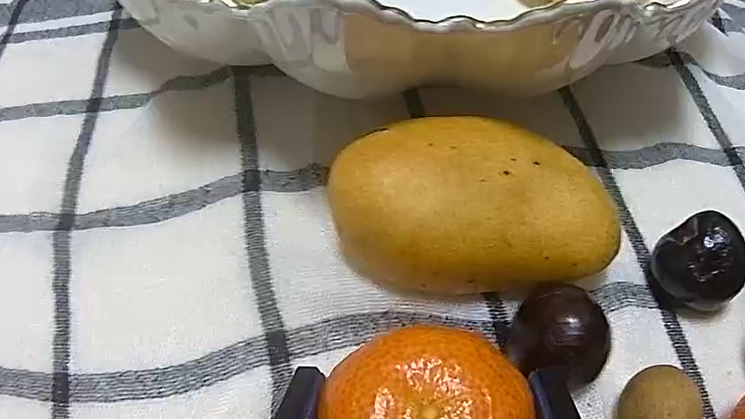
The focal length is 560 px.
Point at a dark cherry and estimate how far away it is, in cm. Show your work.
Location: (560, 326)
Edge pixels: (512, 322), (610, 339)
Size in pixels = √((610 - 512)² + (339 - 322)²) = 99 px
Actual size ≈ 2.4 cm
Distance = focal length · actual size / size in pixels = 560 · 2.4 / 99 = 13.6 cm
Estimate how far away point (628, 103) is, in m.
0.203
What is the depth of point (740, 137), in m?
0.199
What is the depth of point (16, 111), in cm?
17.1
